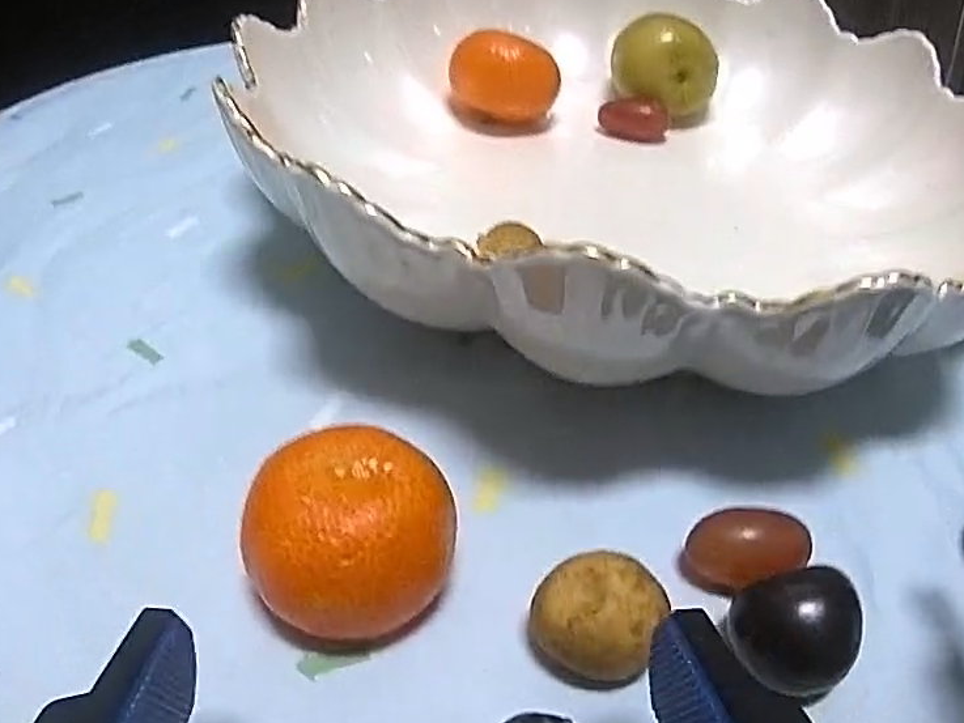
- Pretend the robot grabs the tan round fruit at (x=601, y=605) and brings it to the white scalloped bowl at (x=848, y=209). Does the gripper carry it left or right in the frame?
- Right.
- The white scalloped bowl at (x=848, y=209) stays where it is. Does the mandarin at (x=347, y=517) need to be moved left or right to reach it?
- Right.
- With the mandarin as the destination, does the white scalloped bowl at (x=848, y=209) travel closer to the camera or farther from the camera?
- Closer.
